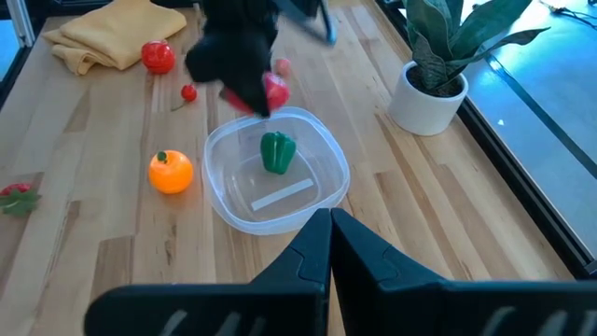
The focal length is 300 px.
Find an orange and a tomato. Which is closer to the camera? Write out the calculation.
Orange: pixel (171, 166), depth ~ 37.2 cm
Tomato: pixel (159, 57), depth ~ 51.1 cm
Comparison: 37.2 < 51.1
Closer to the camera: orange
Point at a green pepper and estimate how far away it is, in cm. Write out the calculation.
Location: (278, 146)
Endpoints: (268, 170), (282, 133)
Size in the image = sqrt((282 - 268)**2 + (170 - 133)**2) = 40 px
Physical size ~ 5.3 cm
Depth = focal length * physical size / size in the image = 300 * 5.3 / 40 = 39.8 cm
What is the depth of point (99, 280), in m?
0.333
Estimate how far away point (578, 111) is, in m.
1.685
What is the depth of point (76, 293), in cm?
32.4
